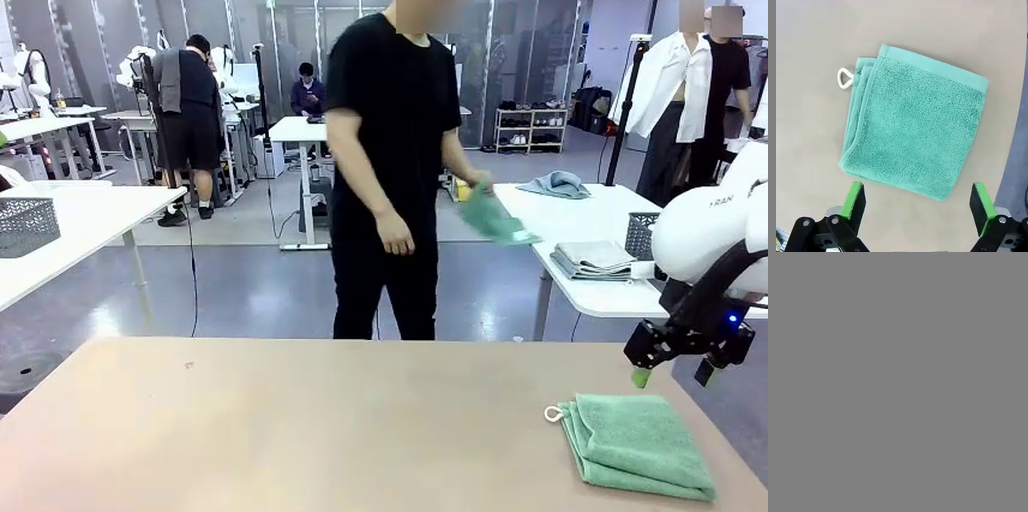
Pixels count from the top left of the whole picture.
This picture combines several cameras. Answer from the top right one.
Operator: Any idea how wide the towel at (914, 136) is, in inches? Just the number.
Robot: 7.0
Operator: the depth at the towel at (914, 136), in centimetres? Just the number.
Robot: 24.8
